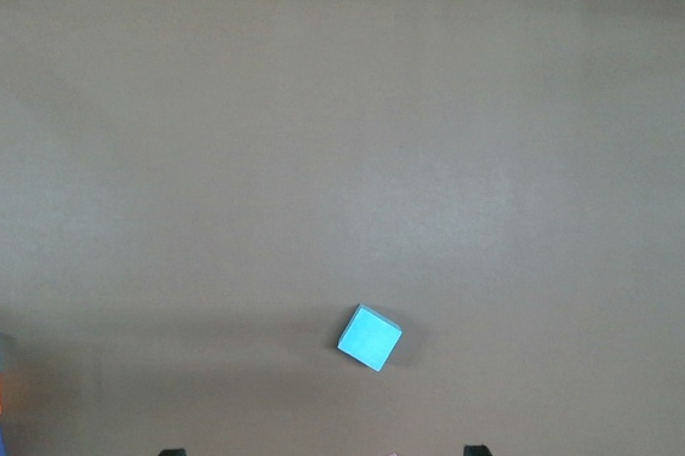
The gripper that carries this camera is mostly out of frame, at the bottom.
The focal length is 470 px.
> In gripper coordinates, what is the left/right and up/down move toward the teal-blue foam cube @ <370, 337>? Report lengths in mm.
right 30 mm, then down 58 mm
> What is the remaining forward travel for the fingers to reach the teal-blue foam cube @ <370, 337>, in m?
0.416 m
